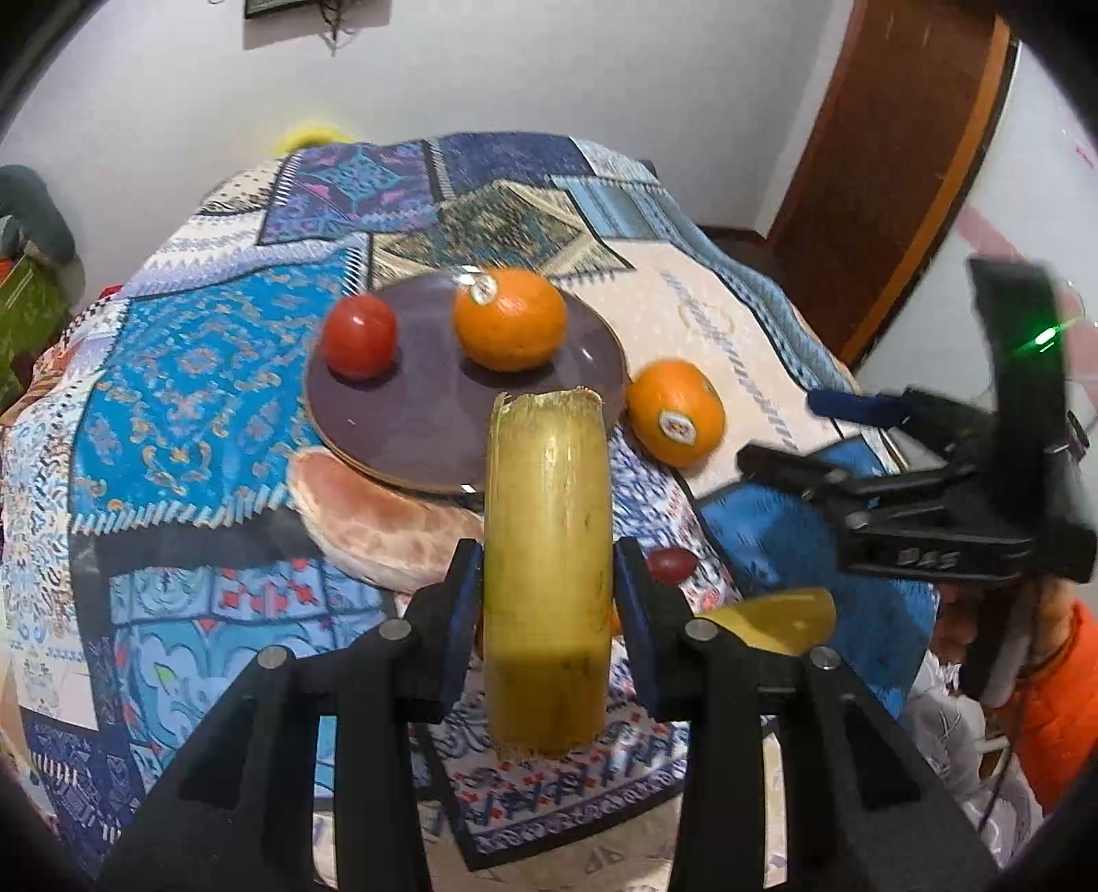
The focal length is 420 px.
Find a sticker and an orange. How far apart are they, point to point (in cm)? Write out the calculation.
Sticker: pixel (676, 425), depth ≈ 20.9 cm
Orange: pixel (508, 317), depth ≈ 21.8 cm
Offset across the image ≈ 10.4 cm
Depth offset = 21.8 - 20.9 = 0.9 cm
Straight-line distance = √(offset across the image² + depth offset²) = √(10.4² + 0.9²) = 10.4 cm
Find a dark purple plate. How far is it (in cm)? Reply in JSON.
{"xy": [413, 429], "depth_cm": 22.1}
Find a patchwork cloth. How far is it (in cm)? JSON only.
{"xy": [215, 568], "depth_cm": 15.4}
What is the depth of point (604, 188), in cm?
47.1
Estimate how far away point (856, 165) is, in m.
1.209
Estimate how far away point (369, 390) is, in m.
0.232
